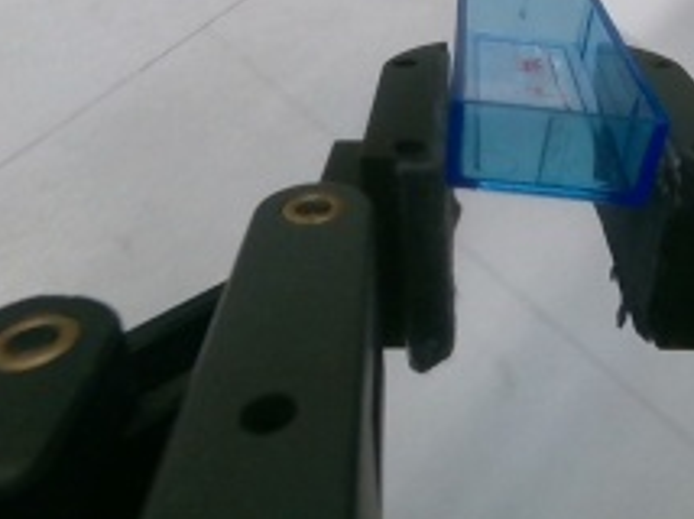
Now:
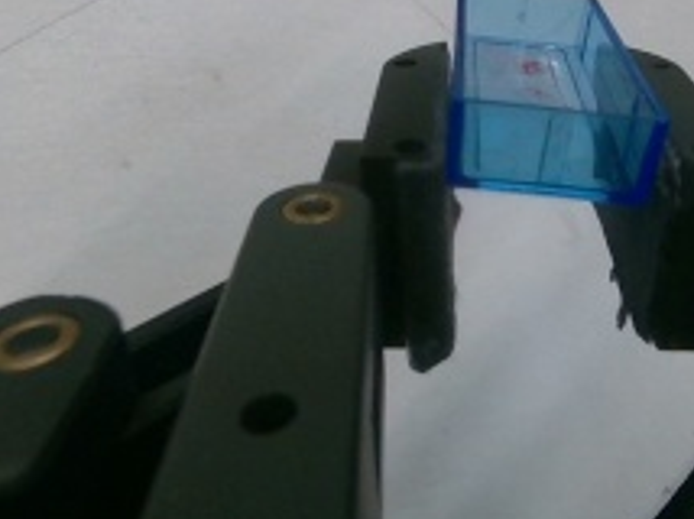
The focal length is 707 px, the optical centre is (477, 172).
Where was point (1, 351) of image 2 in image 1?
on the gripper
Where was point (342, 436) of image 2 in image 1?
on the gripper
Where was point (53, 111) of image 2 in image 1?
out of view
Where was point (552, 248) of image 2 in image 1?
[485, 399]
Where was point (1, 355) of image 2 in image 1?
on the gripper
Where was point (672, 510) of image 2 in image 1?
out of view
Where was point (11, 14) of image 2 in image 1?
out of view
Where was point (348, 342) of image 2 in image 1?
on the gripper
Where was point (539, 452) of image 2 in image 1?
out of view
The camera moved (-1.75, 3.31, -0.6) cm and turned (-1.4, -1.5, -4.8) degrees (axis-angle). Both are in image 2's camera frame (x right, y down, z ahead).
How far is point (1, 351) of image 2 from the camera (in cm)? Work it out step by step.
Same point in image 1: it moves with the camera, so can't triangulate
Depth ≈ 6.0 cm
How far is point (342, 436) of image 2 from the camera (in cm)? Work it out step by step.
Same point in image 1: it moves with the camera, so can't triangulate
Depth ≈ 5.2 cm
